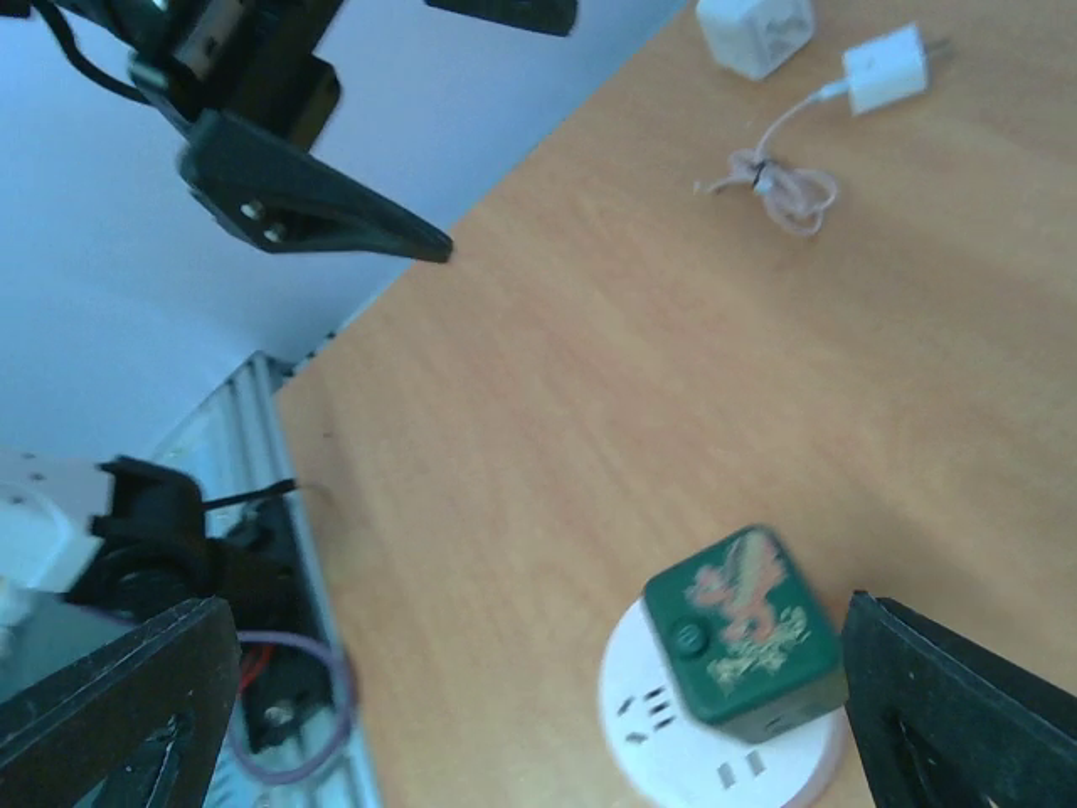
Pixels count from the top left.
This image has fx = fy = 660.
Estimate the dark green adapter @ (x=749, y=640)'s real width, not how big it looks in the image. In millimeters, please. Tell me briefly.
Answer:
Close to 54 millimetres.
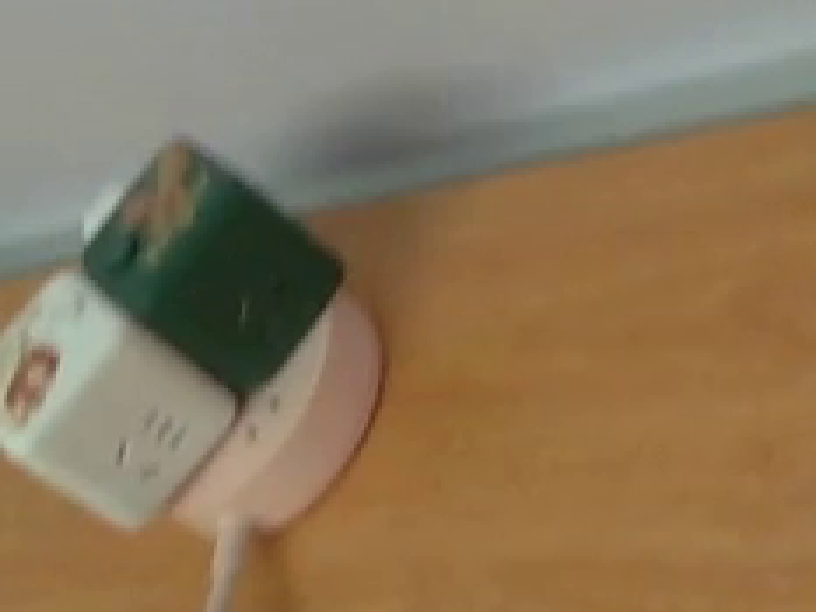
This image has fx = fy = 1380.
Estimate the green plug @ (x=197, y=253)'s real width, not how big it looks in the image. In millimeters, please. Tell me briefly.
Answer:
Close to 72 millimetres.
